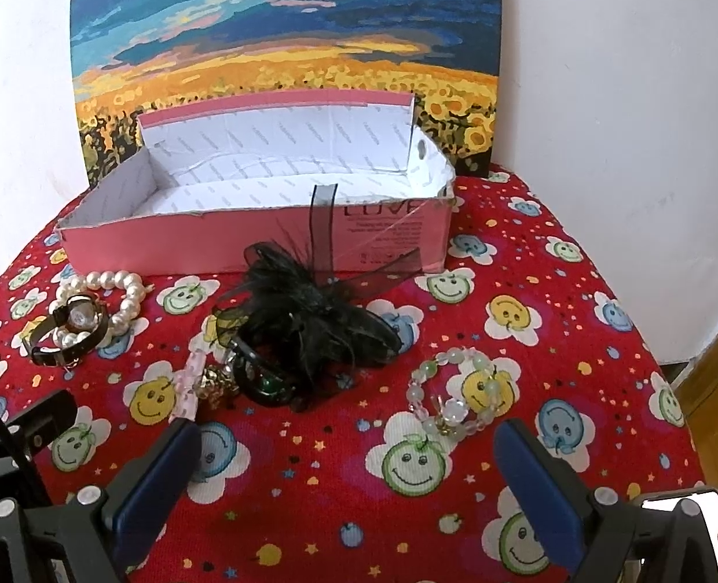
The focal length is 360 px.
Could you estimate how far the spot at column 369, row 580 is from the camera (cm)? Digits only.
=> 9.1
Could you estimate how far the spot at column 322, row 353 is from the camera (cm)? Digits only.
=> 14.6
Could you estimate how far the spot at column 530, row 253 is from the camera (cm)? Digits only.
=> 24.6
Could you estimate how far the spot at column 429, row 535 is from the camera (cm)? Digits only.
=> 10.5
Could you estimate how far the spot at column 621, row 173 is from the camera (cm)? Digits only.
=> 40.0
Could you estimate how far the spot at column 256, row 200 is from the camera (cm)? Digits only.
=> 29.4
